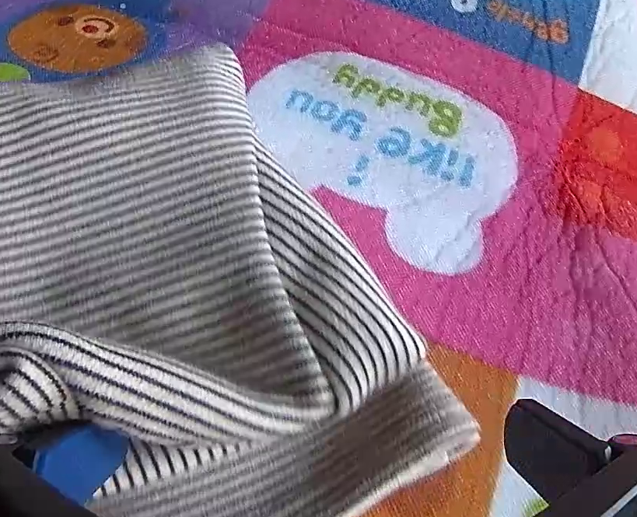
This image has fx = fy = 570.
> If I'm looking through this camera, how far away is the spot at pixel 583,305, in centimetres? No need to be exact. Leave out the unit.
24
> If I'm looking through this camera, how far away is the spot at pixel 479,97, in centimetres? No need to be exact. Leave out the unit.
32
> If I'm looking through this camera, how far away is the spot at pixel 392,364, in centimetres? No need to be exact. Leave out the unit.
15
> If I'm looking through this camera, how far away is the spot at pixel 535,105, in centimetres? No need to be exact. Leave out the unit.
31
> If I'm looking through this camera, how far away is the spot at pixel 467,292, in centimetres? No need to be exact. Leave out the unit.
24
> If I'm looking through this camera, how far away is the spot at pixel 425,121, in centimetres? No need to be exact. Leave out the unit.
31
